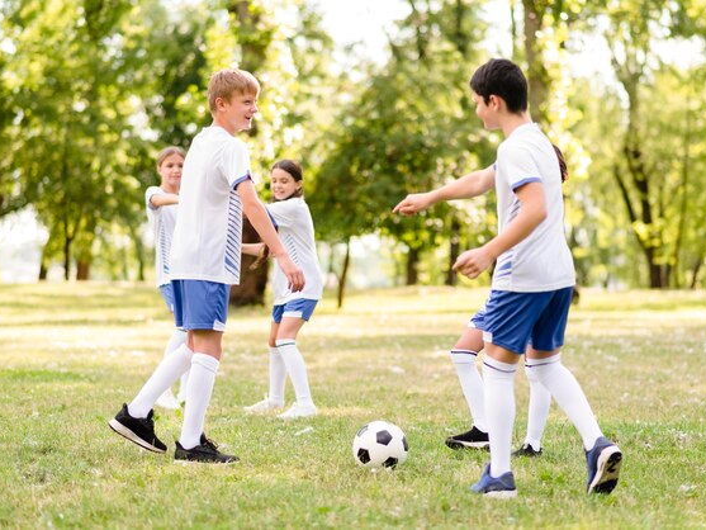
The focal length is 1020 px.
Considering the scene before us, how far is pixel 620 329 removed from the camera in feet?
62.9

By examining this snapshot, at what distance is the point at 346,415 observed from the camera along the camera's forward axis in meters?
8.23

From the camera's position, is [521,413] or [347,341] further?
[347,341]

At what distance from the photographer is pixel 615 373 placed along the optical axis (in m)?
11.6

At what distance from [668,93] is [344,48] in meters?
18.3

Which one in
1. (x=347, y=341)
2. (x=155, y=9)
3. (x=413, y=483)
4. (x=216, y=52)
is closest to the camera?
(x=413, y=483)

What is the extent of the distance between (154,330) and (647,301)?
1661cm

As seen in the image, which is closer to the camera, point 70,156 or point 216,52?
point 216,52

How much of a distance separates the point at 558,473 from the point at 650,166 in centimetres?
4390

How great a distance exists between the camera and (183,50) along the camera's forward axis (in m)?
37.8

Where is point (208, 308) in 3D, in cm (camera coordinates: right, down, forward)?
(-83, 25, 590)

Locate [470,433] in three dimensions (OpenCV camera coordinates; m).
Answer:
(0.77, 1.09, 6.65)

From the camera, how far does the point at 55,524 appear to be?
4543mm

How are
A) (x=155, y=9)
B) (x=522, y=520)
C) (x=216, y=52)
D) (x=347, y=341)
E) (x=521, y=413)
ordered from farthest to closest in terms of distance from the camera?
(x=155, y=9) > (x=216, y=52) > (x=347, y=341) > (x=521, y=413) > (x=522, y=520)

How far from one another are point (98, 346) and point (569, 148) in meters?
14.0

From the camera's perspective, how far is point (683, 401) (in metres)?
9.27

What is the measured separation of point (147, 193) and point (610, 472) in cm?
460

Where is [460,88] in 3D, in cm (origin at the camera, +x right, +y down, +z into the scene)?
(332, -545, 3157)

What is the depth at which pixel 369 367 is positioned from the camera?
40.7 ft

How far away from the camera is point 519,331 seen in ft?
16.4

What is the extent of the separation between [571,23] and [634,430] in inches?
867

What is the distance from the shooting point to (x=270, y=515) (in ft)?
15.2

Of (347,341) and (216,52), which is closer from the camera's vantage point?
(347,341)
